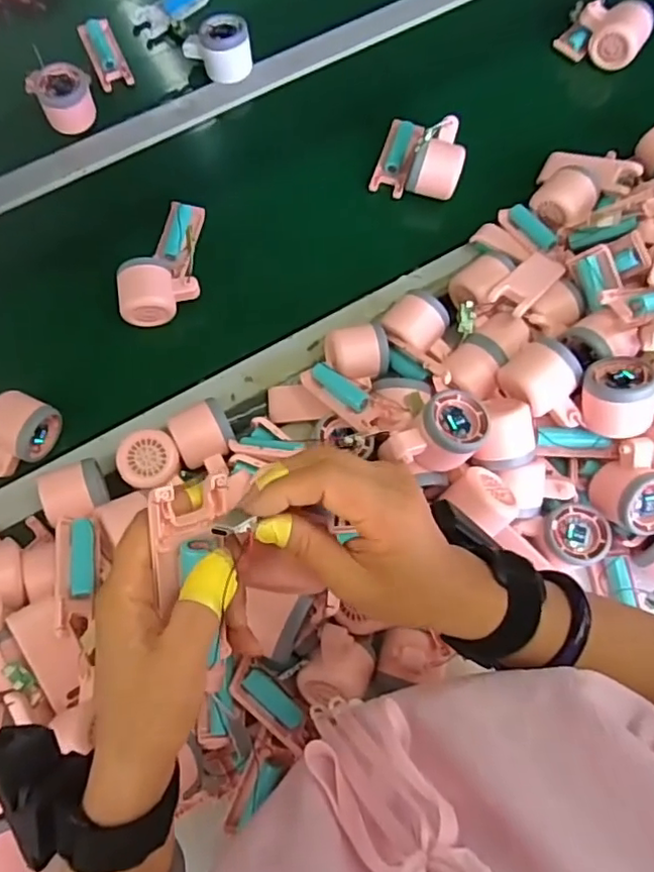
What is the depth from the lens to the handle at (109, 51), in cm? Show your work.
Opposite edges: (96, 18), (126, 86)
Physical size across the view ≈ 9.3 cm
Size in pixels = sqrt((126 - 96)^2 + (86 - 18)^2) = 74 px
Focal length ≈ 600 px
Depth = focal length * physical size / size in pixels = 600 * 9.3 / 74 = 75.4 cm
